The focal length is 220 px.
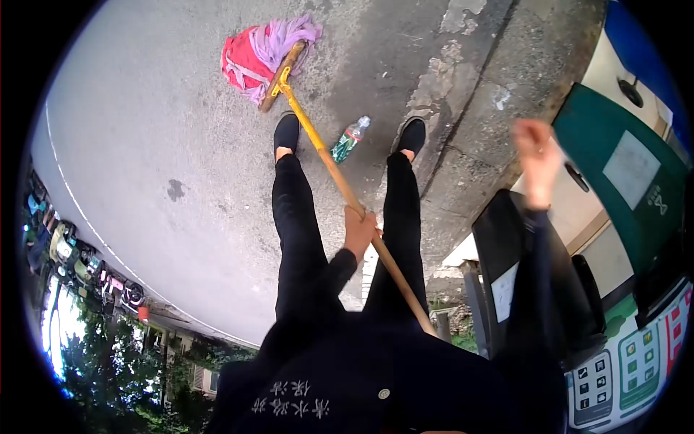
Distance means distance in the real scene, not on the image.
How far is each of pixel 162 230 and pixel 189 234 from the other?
365 millimetres

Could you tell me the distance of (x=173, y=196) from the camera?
3.489 ft

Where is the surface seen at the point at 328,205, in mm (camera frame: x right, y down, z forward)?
(-180, -108, 1155)

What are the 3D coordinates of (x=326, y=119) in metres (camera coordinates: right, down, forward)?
(-0.144, -0.421, 0.798)

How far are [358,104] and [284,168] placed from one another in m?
0.371

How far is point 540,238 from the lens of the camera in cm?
27.6

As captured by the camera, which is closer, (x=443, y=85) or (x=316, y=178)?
(x=443, y=85)

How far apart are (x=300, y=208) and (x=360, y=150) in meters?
0.413

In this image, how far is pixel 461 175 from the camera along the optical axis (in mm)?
919

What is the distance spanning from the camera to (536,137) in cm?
25.1

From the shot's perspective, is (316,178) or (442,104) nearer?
(442,104)

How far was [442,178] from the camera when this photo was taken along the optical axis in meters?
0.965

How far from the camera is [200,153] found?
33.51 inches

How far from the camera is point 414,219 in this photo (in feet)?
1.915

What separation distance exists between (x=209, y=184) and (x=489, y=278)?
1.552m

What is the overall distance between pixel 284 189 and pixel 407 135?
0.510m

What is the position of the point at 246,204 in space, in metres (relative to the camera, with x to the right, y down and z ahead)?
(-0.663, -0.123, 1.142)

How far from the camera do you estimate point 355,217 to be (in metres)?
0.479

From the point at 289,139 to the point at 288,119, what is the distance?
0.275 ft

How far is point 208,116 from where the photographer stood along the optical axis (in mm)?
721
